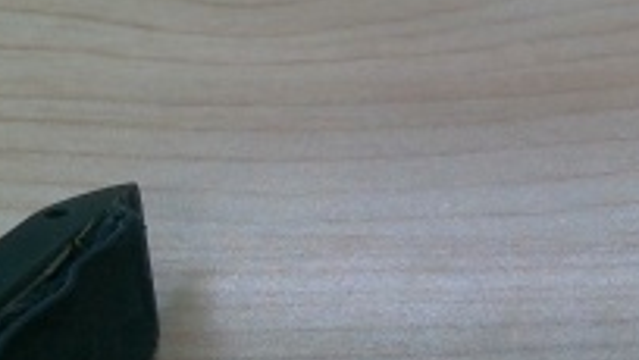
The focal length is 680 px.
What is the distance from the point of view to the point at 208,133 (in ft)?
0.398

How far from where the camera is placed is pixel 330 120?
11.9cm

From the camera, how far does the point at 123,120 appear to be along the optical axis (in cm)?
12.5

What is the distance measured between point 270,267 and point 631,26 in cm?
7.7

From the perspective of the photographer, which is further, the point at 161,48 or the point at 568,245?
the point at 161,48

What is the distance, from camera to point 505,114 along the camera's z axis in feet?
0.376

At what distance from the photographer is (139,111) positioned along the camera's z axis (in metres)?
0.125

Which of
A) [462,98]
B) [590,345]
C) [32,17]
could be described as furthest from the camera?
[32,17]

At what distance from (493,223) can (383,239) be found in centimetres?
1.8

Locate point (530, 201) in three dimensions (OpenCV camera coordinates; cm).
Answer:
(3.4, 0.4, 10.7)

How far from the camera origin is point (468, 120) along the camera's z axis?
115mm

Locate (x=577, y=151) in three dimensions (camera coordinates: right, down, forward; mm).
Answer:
(43, -5, 110)

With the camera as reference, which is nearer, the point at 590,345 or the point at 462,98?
the point at 590,345

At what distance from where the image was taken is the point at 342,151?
0.116 meters

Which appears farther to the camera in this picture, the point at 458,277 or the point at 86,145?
the point at 86,145

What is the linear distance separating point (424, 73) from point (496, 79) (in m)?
0.013

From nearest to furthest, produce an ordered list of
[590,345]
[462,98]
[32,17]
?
[590,345] → [462,98] → [32,17]

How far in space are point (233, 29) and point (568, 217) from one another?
70 mm

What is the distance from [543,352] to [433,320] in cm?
1.7

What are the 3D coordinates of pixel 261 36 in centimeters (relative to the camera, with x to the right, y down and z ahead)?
(-1.0, -2.6, 12.9)

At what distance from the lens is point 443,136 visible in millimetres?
115

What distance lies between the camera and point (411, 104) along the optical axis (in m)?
0.118

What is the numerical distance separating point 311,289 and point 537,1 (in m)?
0.068
